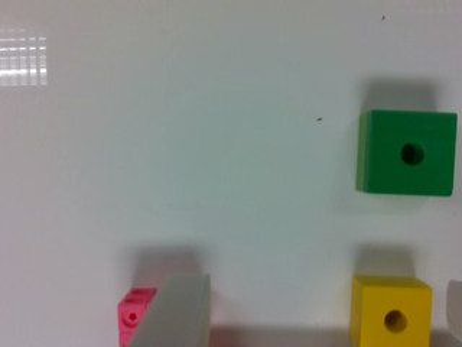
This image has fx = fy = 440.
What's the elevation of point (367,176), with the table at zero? It's 2.5 centimeters up.
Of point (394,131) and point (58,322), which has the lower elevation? Point (58,322) is lower.
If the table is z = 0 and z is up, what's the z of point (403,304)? Its height is 2.7 centimeters.
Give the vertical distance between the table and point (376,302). Its height is 2.8 centimeters.
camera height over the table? The camera is at 33.9 centimeters.
